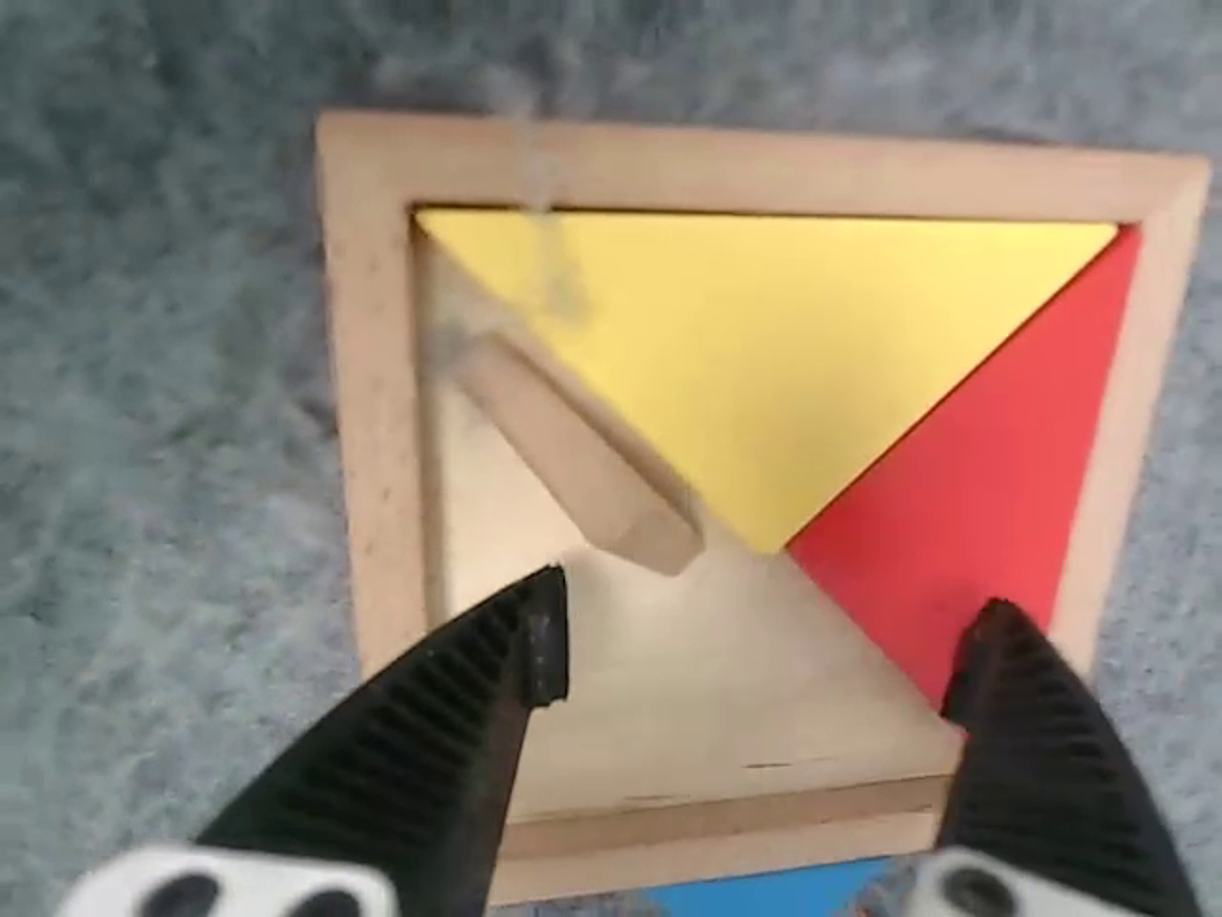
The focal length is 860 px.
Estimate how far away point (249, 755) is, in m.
0.135
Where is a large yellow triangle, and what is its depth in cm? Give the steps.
Pixel: (770, 348)
Opposite edges: (759, 549), (766, 216)
Apparent size = √((766 - 759)² + (549 - 216)²) = 333 px
Actual size ≈ 4.8 cm
Depth = focal length · actual size / apparent size = 860 · 4.8 / 333 = 12.4 cm
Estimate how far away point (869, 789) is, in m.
0.158
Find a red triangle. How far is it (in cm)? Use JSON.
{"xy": [957, 520], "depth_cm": 13.3}
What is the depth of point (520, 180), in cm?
10.7
